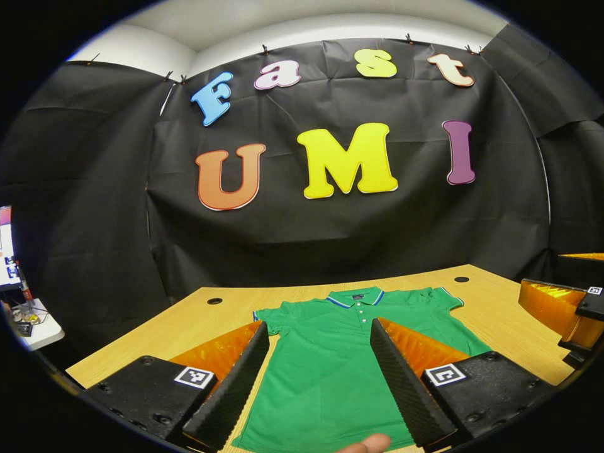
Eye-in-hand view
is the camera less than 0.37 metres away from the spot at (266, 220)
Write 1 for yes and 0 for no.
0
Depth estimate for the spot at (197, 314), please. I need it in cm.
That's 47.9 centimetres.
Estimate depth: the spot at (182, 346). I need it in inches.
The camera is 12.0 inches from the spot at (182, 346).
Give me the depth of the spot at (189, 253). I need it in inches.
I'd say 30.7 inches.
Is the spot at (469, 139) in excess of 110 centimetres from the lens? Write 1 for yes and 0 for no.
0
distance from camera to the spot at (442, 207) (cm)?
Depth: 60.1 centimetres.
